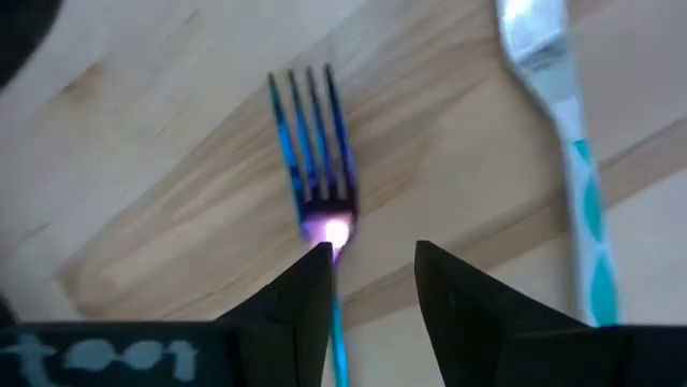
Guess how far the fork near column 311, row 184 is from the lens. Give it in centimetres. ~13.4 centimetres
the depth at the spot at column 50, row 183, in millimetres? ~153 millimetres
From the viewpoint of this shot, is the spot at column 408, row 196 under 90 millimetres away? No
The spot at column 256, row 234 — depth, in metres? ~0.141 metres
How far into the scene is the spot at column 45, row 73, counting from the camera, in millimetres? ~147 millimetres
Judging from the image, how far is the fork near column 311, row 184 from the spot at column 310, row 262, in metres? ~0.051 metres
